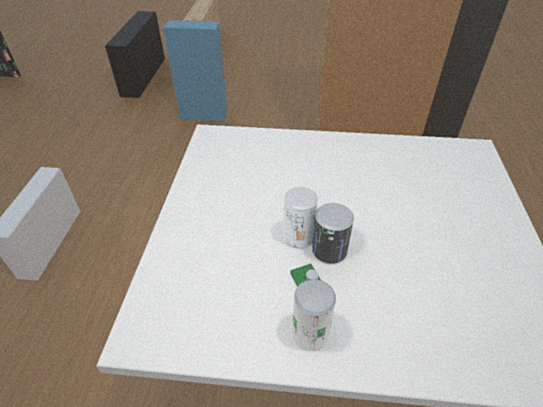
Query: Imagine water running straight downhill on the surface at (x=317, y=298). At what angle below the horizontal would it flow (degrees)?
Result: 0 deg
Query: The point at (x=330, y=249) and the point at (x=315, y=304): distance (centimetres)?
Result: 19.0 cm
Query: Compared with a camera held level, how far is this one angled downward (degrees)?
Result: 44 deg
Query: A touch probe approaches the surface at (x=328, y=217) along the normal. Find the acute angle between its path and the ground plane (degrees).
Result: 90 deg
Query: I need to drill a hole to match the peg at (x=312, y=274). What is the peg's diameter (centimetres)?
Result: 2.3 cm
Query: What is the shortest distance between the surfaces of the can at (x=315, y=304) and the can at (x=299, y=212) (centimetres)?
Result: 16.1 cm
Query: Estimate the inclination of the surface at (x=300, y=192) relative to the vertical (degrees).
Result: 90 deg
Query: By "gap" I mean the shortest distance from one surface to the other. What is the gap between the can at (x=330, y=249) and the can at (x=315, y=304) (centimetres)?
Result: 12.5 cm
